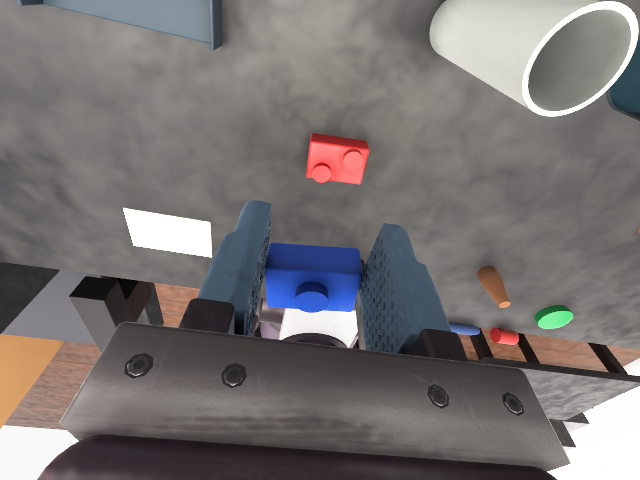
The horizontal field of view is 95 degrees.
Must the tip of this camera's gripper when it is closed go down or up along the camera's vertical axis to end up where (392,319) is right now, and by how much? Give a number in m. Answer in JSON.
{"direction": "down", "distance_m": 0.023}

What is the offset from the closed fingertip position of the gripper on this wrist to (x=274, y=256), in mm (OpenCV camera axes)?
(-21, 5, 5)

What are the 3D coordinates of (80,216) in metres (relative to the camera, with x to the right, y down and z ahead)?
(-0.260, -0.025, 0.318)

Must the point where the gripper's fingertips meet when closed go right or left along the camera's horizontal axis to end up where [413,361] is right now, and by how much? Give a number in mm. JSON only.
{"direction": "right", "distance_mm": 22}

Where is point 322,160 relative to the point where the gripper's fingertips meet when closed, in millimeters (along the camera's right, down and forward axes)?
(2, -70, 118)

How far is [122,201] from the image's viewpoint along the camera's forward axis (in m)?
0.304

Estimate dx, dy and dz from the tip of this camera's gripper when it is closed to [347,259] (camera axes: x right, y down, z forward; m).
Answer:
(0.013, 0.007, 0.007)

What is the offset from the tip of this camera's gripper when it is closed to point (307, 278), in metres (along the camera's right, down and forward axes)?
(-0.006, 0.015, 0.004)

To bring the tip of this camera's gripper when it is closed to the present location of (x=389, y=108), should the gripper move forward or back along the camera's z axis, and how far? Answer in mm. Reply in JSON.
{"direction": "forward", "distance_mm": 109}

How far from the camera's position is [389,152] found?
26.5 cm

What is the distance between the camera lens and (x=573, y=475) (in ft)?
7.329

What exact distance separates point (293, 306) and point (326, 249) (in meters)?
0.034

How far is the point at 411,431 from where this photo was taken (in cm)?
5.7

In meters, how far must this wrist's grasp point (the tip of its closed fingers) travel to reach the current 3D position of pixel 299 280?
0.019

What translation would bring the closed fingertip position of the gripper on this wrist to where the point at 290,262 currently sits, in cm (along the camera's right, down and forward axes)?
(-1.4, 0.8, 0.3)

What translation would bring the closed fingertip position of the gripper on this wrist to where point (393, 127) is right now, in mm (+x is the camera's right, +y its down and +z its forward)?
(63, -99, 119)

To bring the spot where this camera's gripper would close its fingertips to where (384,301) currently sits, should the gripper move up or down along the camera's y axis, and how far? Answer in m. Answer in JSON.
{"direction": "down", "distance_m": 0.020}

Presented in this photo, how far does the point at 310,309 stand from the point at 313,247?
0.030 metres

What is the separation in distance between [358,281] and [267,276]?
4.2 cm

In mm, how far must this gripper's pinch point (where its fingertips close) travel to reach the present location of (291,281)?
22
